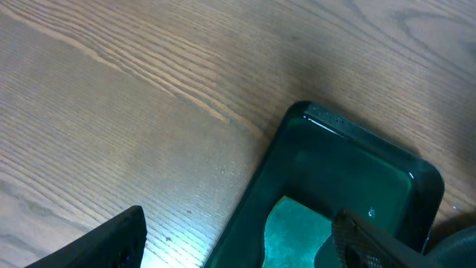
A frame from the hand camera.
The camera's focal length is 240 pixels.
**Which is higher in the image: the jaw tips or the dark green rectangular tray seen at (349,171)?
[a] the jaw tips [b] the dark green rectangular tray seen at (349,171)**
b

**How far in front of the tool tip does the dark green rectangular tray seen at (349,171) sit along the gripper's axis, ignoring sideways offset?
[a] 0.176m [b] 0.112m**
a

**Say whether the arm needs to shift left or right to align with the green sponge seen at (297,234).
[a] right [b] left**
a

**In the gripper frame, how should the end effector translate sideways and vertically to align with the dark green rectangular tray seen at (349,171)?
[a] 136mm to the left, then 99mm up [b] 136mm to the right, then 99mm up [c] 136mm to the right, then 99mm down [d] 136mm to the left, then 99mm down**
c

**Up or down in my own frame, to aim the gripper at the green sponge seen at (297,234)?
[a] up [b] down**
b

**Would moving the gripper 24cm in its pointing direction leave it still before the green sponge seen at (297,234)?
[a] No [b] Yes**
a

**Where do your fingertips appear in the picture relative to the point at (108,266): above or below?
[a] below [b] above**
b

